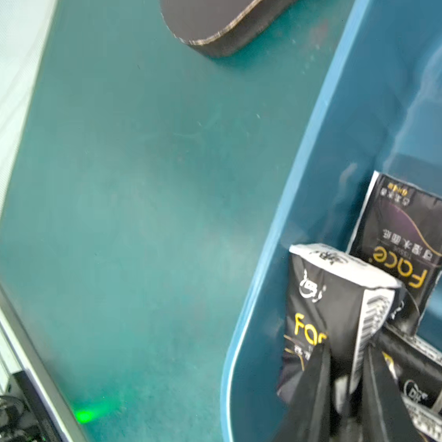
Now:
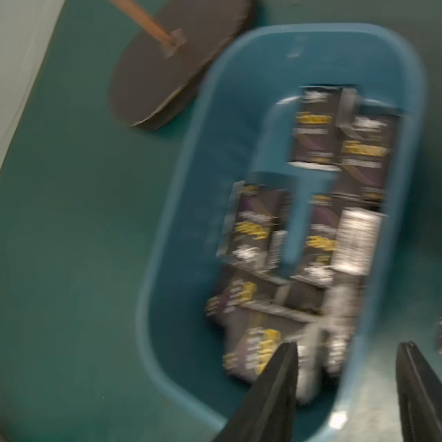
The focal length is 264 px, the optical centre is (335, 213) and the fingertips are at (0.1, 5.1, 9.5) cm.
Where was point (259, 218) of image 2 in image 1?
[409, 250]
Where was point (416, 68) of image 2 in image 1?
out of view
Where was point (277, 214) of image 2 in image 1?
out of view
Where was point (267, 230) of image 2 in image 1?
[421, 273]
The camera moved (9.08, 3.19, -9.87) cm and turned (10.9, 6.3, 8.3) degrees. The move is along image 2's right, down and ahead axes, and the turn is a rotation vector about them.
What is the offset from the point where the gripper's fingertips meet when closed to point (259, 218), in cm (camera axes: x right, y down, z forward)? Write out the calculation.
In image 1: (409, 250)
Lens distortion: small
Corrected for the turn = (409, 250) rotated by (-10.9, -6.3, -8.3) degrees = (389, 292)
Disparity in x = 389 − 259 = 130 px
Pixels from centre = 389 − 335 = 54 px
Depth = (focal length × move right − pixels from centre × move ahead) ÷ disparity = (264 × 9.08 − 54 × (-9.87)) ÷ 130 = (2397.12 − (-532.98)) ÷ 130 = 2930.1 ÷ 130 = 22.5 cm
Right of the camera = (x − centre x) × depth ÷ focal length = (259 − 335) × 22.5 ÷ 264 = -6.5 cm
Down from the camera = (y − centre y) × depth ÷ focal length = (218 − 213) × 22.5 ÷ 264 = 0.4 cm
Offset = (right, down, depth) − fingertips = (-6.5, 0.4, 22.5) − (0.1, 5.1, 9.5) = (-6.6, -4.7, 13.0) cm
Between the fingers? no
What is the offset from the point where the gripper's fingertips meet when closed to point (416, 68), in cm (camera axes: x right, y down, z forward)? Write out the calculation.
In image 1: out of view, so can't triangulate
Estimated depth ≈ 15.2 cm
Right of the camera ≈ 4.6 cm
Down from the camera ≈ -7.8 cm
Offset = (right, down, depth) − fingertips = (4.6, -7.8, 15.2) − (0.1, 5.1, 9.5) = (4.5, -12.9, 5.7) cm
Between the fingers? no
